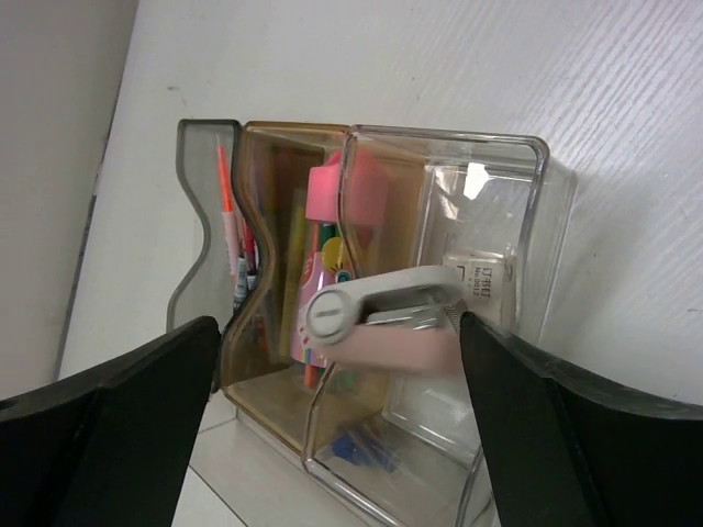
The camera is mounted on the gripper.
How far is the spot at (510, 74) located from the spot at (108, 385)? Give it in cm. The distance is about 20.2 centimeters.
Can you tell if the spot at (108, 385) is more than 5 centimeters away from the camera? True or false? true
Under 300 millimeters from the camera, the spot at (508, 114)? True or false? true
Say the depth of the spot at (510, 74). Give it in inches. The camera is 7.9 inches from the spot at (510, 74).
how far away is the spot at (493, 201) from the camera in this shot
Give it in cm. 20.4 centimeters or so.
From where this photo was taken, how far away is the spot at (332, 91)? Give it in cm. Around 27.6 centimeters.
